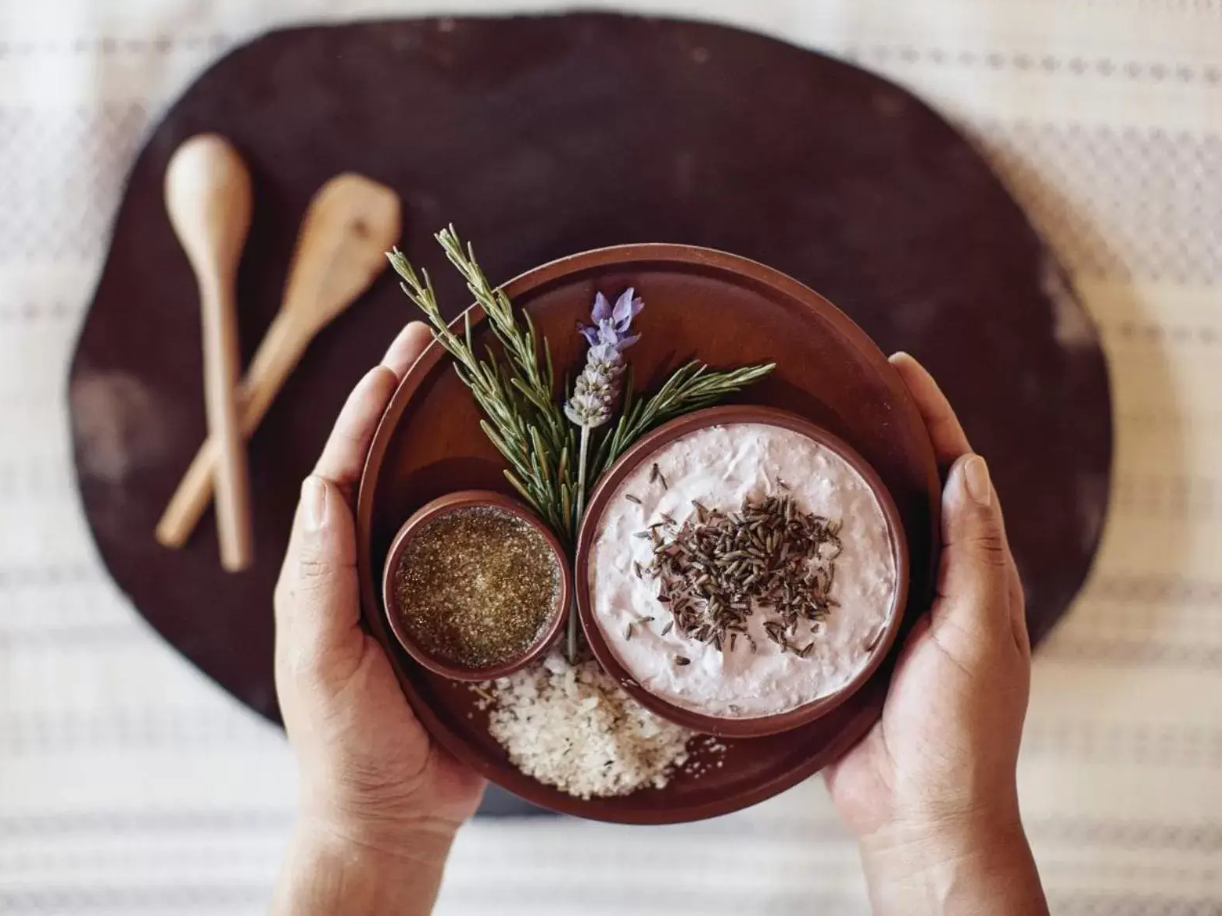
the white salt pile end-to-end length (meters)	0.087
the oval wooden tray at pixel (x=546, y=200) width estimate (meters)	0.442
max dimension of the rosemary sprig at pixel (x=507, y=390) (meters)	0.128
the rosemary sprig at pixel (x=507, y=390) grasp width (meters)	0.032
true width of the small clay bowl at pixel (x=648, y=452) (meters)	0.123
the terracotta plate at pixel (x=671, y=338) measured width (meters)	0.222
